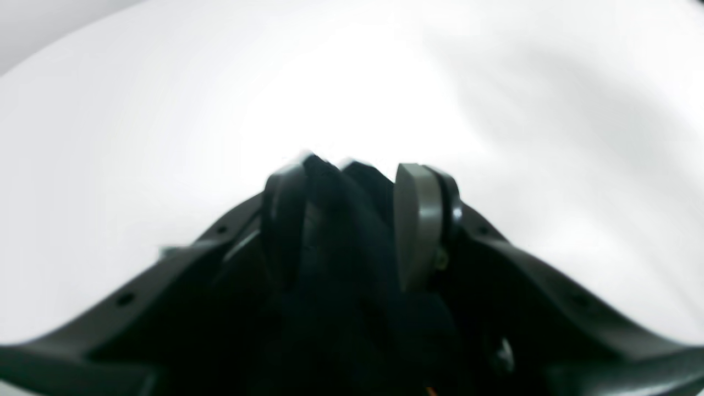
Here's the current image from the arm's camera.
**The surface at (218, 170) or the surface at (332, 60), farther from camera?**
the surface at (332, 60)

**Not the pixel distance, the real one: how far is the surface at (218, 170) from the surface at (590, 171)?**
~29.0 centimeters

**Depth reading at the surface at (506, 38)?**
~28.9 centimeters

